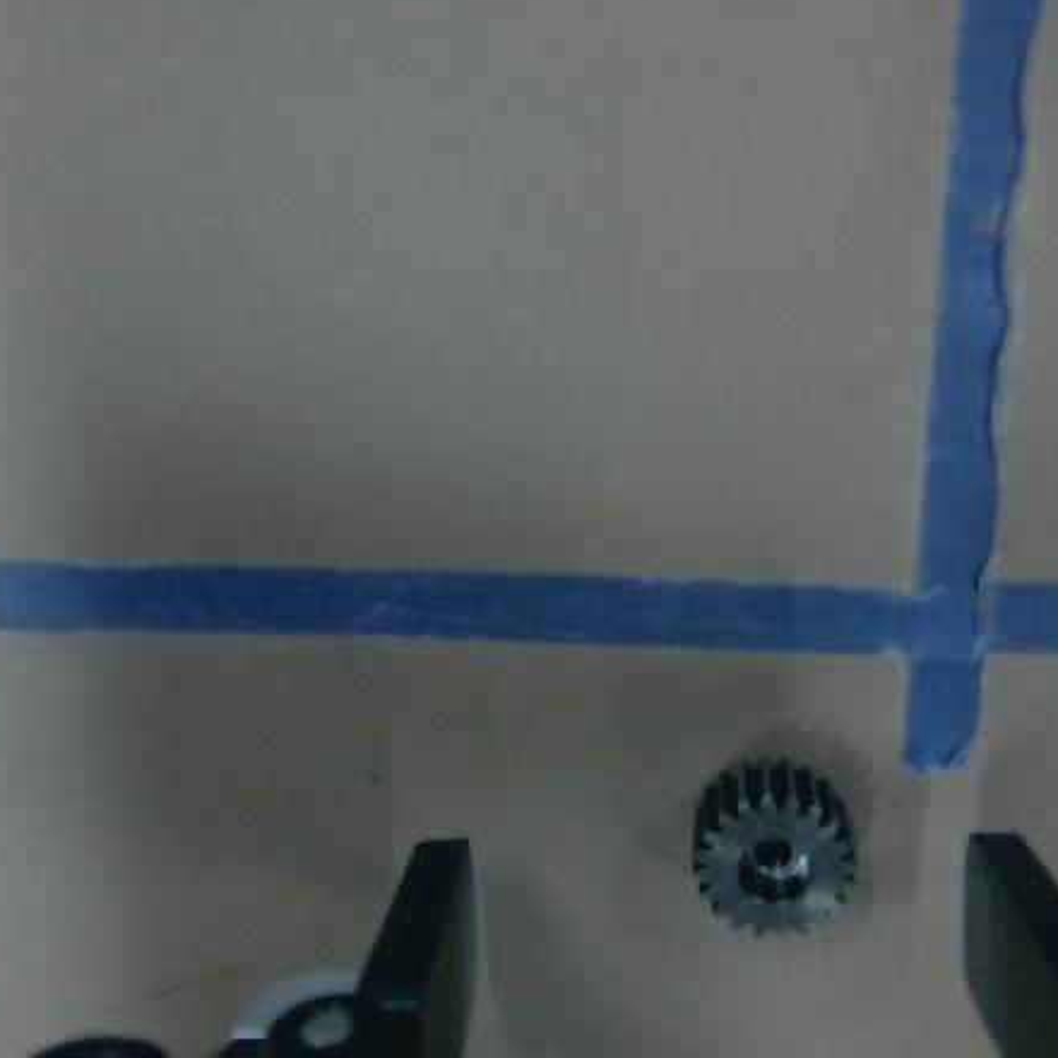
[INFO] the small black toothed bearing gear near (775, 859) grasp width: 2.1 centimeters.
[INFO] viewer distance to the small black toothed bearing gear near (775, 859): 15.2 centimeters.
